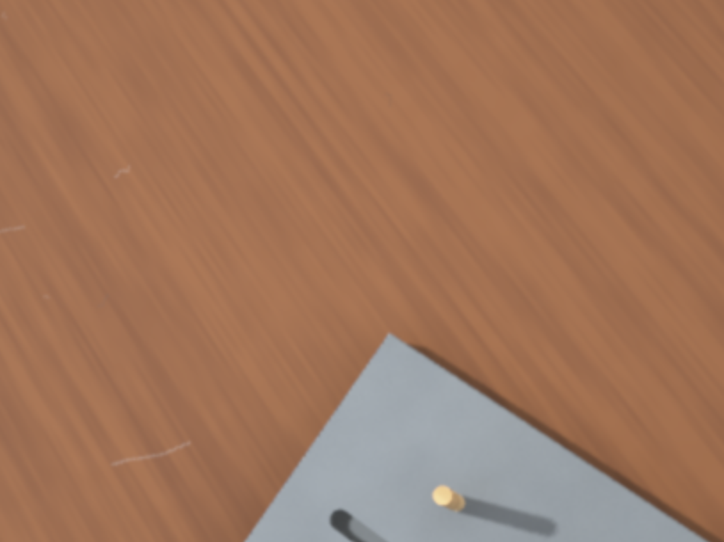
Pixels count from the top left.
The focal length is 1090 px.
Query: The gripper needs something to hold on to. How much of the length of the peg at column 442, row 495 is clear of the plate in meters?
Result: 0.03
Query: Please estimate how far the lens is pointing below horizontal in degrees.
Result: 71
